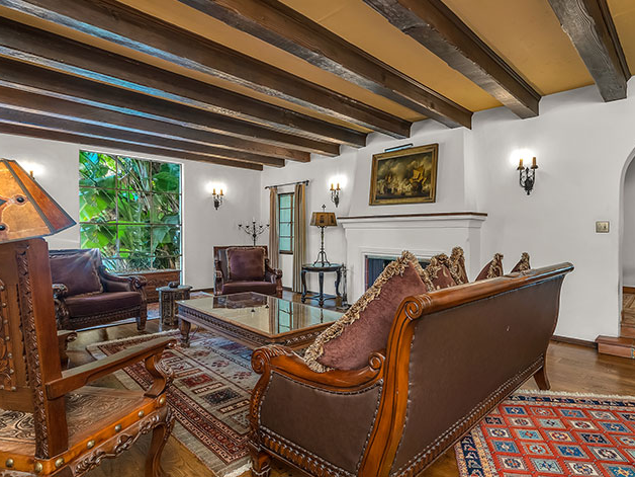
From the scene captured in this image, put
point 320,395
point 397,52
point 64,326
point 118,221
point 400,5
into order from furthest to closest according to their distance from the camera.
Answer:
point 118,221
point 64,326
point 397,52
point 400,5
point 320,395

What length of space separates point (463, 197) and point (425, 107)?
120 centimetres

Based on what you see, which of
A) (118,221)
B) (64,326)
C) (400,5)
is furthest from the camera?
(118,221)

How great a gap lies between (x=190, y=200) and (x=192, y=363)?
14.3 ft

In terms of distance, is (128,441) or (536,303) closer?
(128,441)

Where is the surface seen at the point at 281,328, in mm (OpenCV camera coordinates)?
(-248, 669, 2842)

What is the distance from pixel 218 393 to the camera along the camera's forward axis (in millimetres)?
2744

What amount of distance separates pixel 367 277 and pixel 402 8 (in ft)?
13.1

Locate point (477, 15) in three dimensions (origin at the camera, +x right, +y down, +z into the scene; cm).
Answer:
(107, -147, 237)

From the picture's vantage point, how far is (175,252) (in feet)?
23.6

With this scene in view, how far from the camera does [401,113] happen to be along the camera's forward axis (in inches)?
182

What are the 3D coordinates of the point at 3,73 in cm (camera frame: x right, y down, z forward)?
(-247, -131, 331)

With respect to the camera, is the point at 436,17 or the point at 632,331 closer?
the point at 436,17

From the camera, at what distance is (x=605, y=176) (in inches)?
133

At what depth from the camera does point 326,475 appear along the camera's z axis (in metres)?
1.47

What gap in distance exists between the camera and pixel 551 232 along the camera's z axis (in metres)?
3.76

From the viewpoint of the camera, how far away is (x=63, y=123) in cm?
487

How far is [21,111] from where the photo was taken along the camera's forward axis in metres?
4.56

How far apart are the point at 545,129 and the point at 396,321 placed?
3.70 m

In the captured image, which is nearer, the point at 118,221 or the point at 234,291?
the point at 234,291

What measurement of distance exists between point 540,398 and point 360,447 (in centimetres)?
176

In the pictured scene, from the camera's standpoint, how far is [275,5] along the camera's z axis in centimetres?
236

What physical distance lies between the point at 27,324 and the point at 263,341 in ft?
5.39
